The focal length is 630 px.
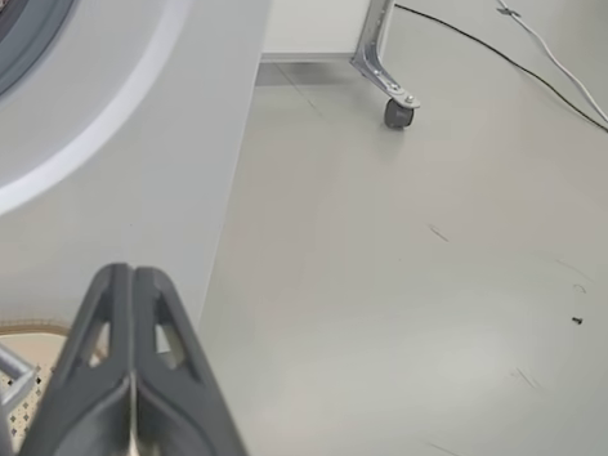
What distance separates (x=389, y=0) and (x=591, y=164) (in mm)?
500

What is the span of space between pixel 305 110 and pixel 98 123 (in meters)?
0.850

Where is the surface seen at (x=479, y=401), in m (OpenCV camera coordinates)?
(0.196, 0.200, 0.793)

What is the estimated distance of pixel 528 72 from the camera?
169.0 cm

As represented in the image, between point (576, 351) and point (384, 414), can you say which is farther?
point (576, 351)

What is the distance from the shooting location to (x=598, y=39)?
201.5 centimetres

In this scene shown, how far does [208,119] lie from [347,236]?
52.0 cm

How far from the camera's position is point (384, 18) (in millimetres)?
1329

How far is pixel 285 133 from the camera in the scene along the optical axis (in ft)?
3.893

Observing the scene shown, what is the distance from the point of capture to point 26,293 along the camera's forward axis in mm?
516

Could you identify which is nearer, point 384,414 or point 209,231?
point 209,231

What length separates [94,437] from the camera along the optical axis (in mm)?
69

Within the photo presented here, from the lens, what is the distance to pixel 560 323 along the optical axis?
0.949 meters

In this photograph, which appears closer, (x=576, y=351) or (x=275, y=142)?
(x=576, y=351)

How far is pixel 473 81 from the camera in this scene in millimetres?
1566

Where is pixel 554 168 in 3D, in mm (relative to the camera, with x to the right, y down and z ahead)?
(455, -111, 1318)

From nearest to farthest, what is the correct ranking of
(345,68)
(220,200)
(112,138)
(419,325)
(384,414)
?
1. (112,138)
2. (220,200)
3. (384,414)
4. (419,325)
5. (345,68)

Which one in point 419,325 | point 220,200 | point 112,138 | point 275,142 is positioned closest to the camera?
point 112,138

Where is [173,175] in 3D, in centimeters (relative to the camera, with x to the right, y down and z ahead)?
(-10.4, -4.2, 50.8)

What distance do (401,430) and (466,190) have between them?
559mm

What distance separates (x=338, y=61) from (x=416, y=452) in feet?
2.856

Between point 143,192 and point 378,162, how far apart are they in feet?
2.385

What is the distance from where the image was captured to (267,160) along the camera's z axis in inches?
43.22
